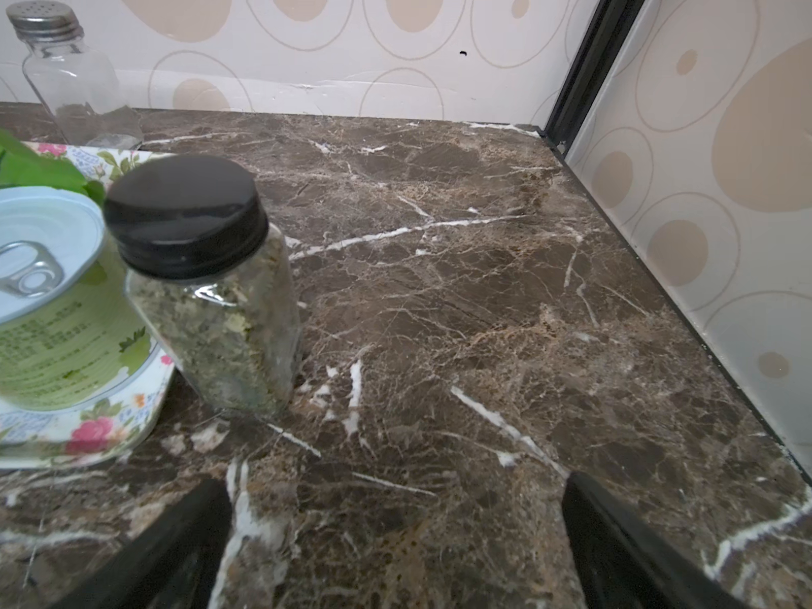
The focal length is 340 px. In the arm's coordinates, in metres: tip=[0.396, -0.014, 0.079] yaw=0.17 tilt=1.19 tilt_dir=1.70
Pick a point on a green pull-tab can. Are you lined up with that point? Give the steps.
Green pull-tab can: pixel (13, 295)
Where the gripper would land if lowered vertically: (379, 541)
Offset right in the image ≈ -0.138 m
Offset up in the image ≈ 0.056 m
Image right, in the arm's axes = (cos(yaw), sin(yaw)) = (cos(0.17), sin(0.17)) = (0.986, 0.169)
Image up, in the arm's axes = (-sin(yaw), cos(yaw)) = (-0.169, 0.986)
Move = offset right · image right + offset up · image up = -0.138 · (0.986, 0.169) + 0.056 · (-0.169, 0.986) = (-0.146, 0.032) m
Target = tip + move = (0.396, -0.014) + (-0.146, 0.032) = (0.250, 0.018) m
Distance to move = √((-0.146)² + 0.032²) = 0.149 m
Lined up (within 0.02 m)? 0.149 ≥ 0.02, so no
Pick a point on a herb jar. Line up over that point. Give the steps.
Herb jar: pixel (213, 316)
Where the gripper would land if lowered vertically: (379, 541)
Offset right in the image ≈ -0.061 m
Offset up in the image ≈ 0.044 m
Image right, in the arm's axes = (cos(yaw), sin(yaw)) = (cos(0.17), sin(0.17)) = (0.986, 0.169)
Image up, in the arm's axes = (-sin(yaw), cos(yaw)) = (-0.169, 0.986)
Move = offset right · image right + offset up · image up = -0.061 · (0.986, 0.169) + 0.044 · (-0.169, 0.986) = (-0.068, 0.033) m
Target = tip + move = (0.396, -0.014) + (-0.068, 0.033) = (0.328, 0.019) m
Distance to move = √((-0.068)² + 0.033²) = 0.076 m
Already lined up (within 0.02 m)? 0.076 ≥ 0.02, so no
